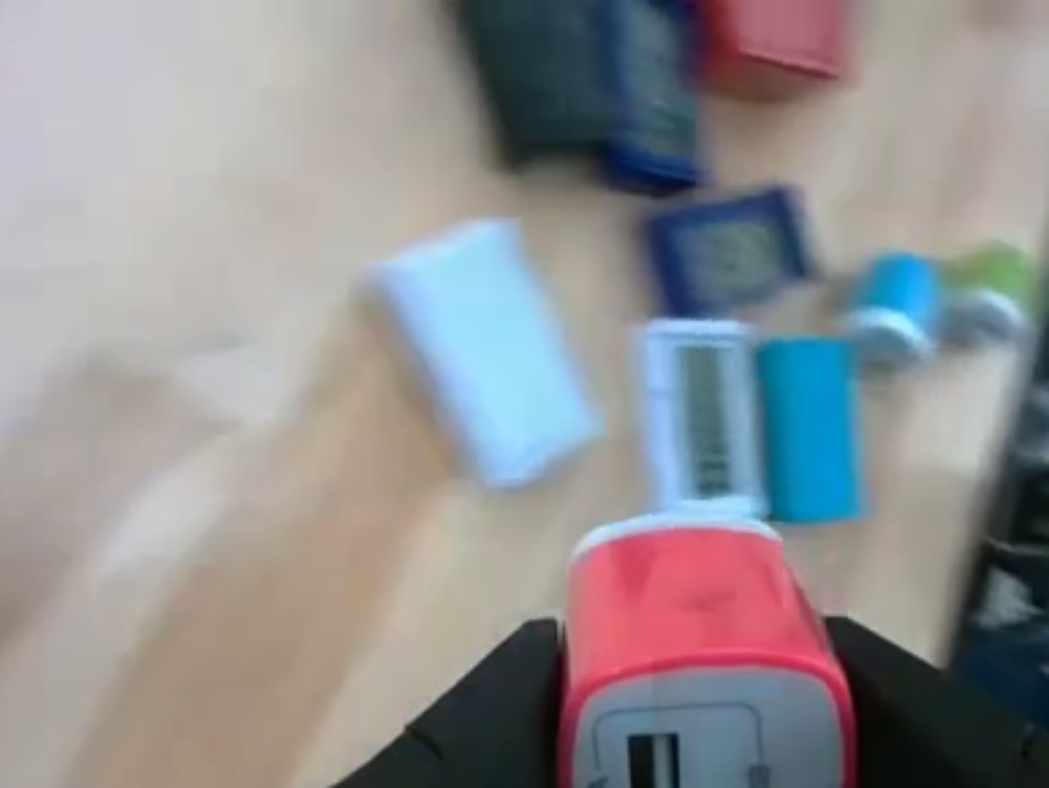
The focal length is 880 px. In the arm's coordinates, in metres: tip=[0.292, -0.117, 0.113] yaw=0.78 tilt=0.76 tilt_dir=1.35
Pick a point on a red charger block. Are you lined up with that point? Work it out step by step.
Red charger block: pixel (697, 713)
Going straight down, the gripper lands at: (324, 594)
Error right in the picture ~ -0.020 m (as if seen from straight overhead; perspective puts the point's pixel right of the landing spot)
Error up in the picture ~ -0.002 m
Picture right, in the arm's axes = (cos(yaw), sin(yaw)) = (cos(0.78), sin(0.78)) = (0.711, 0.703)
Picture up, in the arm's axes = (-sin(yaw), cos(yaw)) = (-0.703, 0.711)
Move = error right * picture right + error up * picture up = -0.020 * (0.711, 0.703) + (-0.002) * (-0.703, 0.711) = (-0.013, -0.015) m
Goal = tip + move = (0.292, -0.117) + (-0.013, -0.015) = (0.279, -0.132) m
Length of the move = sqrt((-0.013)**2 + (-0.015)**2) = 0.01985 m
Lined up (within 0.02 m)? 0.01985 < 0.02, so yes
